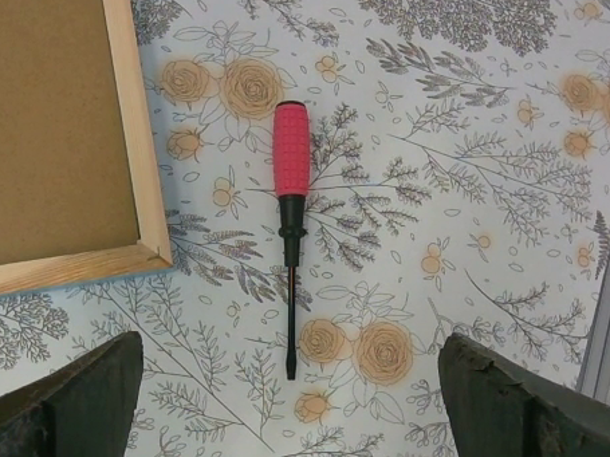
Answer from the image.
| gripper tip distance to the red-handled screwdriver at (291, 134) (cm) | 18.6 |
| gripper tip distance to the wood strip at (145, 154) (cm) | 18.1 |
